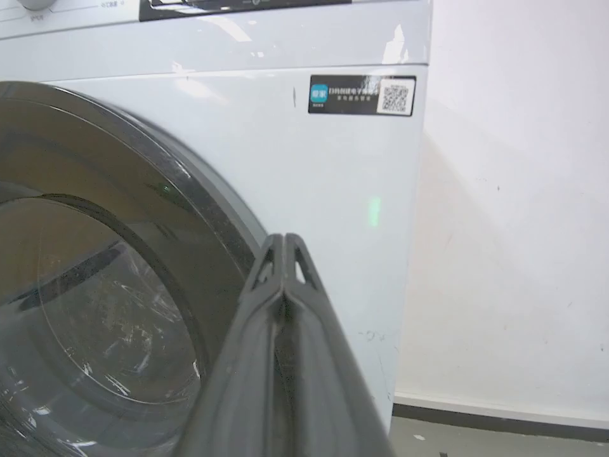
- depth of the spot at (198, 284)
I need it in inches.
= 8
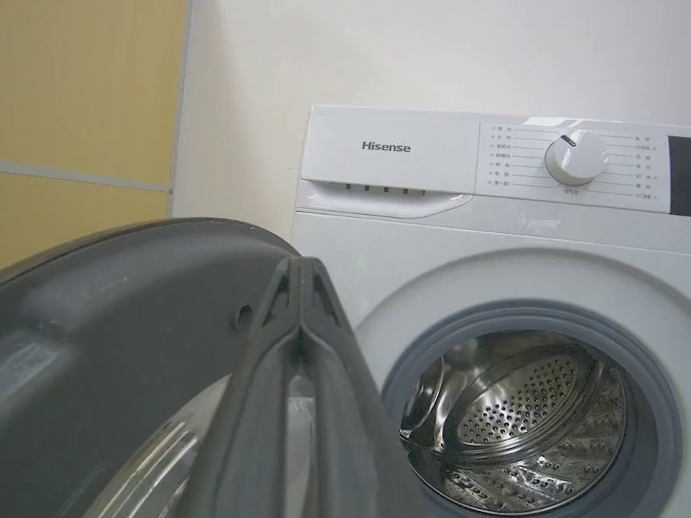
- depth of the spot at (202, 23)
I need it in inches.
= 37
